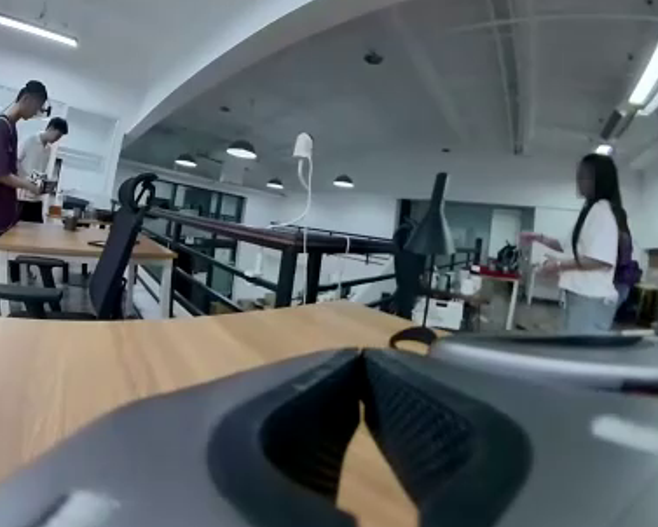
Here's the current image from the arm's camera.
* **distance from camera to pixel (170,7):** 6.6 feet
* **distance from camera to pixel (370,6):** 2.8 feet
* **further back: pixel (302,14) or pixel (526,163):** pixel (526,163)
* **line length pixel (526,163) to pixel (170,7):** 21.3 feet
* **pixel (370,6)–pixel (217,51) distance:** 4.1 feet
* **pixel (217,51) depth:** 4.8 feet
